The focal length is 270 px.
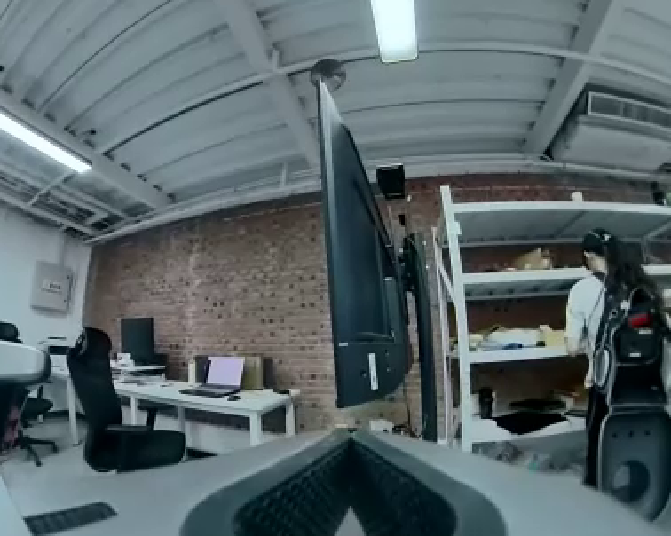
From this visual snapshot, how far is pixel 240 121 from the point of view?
2.114 meters

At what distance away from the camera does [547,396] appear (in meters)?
1.478

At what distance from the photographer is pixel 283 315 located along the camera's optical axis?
225.9cm

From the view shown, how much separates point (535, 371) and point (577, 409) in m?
0.419

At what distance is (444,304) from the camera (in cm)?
186.7

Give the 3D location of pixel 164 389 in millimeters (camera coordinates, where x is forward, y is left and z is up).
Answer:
(1767, 1355, -909)

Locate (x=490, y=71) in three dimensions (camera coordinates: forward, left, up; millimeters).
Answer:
(1532, -1056, 1419)

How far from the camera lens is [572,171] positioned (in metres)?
1.828

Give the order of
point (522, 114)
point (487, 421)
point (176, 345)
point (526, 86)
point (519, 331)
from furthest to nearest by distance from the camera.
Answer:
point (176, 345)
point (522, 114)
point (526, 86)
point (519, 331)
point (487, 421)

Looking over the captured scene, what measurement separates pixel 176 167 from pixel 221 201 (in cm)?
66.0

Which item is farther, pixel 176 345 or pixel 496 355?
pixel 176 345

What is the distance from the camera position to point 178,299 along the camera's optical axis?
2.621 m

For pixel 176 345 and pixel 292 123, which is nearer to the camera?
pixel 292 123

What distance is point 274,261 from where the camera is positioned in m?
2.424

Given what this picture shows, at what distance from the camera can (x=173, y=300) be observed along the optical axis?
8.653 ft

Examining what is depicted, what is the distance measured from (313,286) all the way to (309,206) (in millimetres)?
762

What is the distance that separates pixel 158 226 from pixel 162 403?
7.492 feet

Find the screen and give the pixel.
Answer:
(357,270)
